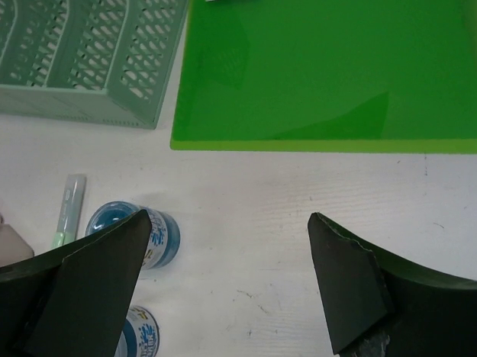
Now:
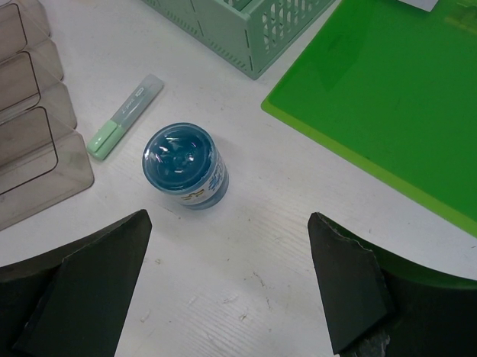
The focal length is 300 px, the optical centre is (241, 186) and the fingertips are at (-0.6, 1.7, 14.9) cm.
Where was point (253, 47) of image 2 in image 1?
[131, 107]
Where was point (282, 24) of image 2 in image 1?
[144, 73]
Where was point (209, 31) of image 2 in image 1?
[93, 113]
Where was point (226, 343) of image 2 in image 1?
out of view
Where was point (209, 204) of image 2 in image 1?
[170, 255]
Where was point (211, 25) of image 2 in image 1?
[90, 109]
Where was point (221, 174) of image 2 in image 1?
[161, 226]
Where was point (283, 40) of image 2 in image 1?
[157, 83]
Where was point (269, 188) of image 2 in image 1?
[212, 212]
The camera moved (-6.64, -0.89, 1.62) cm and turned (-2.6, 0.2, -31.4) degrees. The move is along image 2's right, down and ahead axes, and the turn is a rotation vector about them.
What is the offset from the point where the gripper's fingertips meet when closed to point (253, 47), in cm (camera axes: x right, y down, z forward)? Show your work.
Match in image 1: (131, 107)
Lens distortion: small
With the camera's turn undone = (131, 107) rotated by (2.6, -0.2, 31.4) degrees = (190, 46)
Parallax in x = 190 − 253 = -63 px
Pixels from centre = 190 − 241 = -51 px
Depth = (focal length × move right − pixels from centre × move ahead) / parallax = (300 × (-6.64) − (-51) × 1.62) / (-63) = (-1992 − (-82.62)) / (-63) = -1909.38 / (-63) = 30.3 cm
Right of the camera = (x − centre x) × depth / focal length = (253 − 241) × 30.3 / 300 = 1.2 cm
Down from the camera = (y − centre y) × depth / focal length = (47 − 186) × 30.3 / 300 = -14.0 cm
Offset = (right, down, depth) − fingertips = (1.2, -14.0, 30.3) − (-0.6, 1.7, 14.9) = (1.8, -15.7, 15.4) cm
Would closing now pinch that exact spot? no
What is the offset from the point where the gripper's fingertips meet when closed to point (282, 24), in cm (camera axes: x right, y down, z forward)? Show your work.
Match in image 1: (144, 73)
Lens distortion: small
With the camera's turn undone = (144, 73) rotated by (2.6, -0.2, 31.4) degrees = (219, 22)
Parallax in x = 219 − 282 = -63 px
Pixels from centre = 219 − 241 = -22 px
Depth = (focal length × move right − pixels from centre × move ahead) / parallax = (300 × (-6.64) − (-22) × 1.62) / (-63) = (-1992 − (-35.64)) / (-63) = -1956.36 / (-63) = 31.1 cm
Right of the camera ≈ 4.2 cm
Down from the camera ≈ -17.0 cm
Offset = (right, down, depth) − fingertips = (4.2, -17.0, 31.1) − (-0.6, 1.7, 14.9) = (4.8, -18.7, 16.2) cm
Would closing now pinch that exact spot? no
